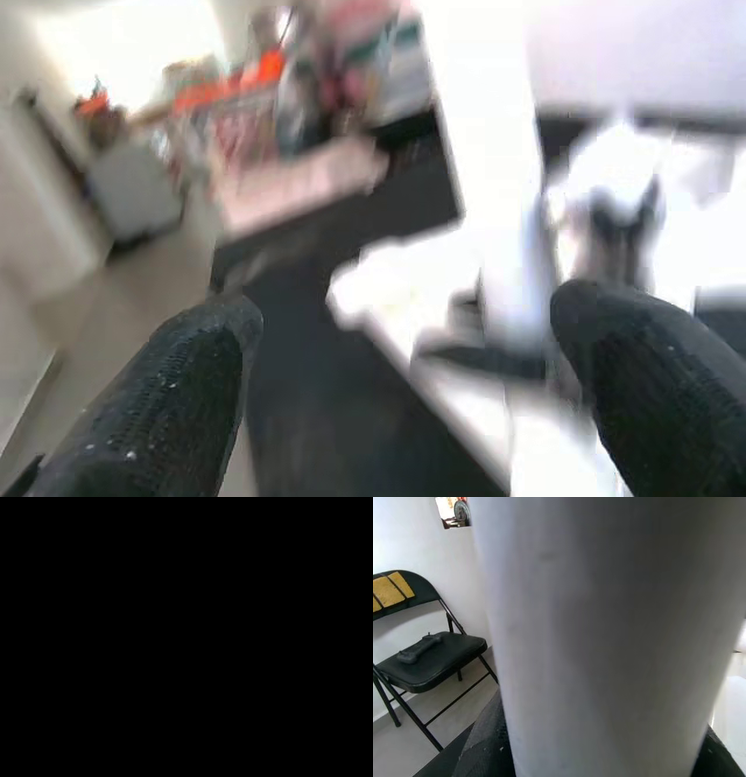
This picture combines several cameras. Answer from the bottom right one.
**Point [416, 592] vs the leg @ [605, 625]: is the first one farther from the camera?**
Yes

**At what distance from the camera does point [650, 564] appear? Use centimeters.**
Approximately 4.2cm

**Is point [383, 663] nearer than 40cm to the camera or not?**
No

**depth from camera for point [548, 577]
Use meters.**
Approximately 0.045m

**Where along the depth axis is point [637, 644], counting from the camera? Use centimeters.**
Approximately 4.8cm

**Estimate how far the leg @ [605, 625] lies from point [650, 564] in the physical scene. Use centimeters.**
Approximately 1.4cm

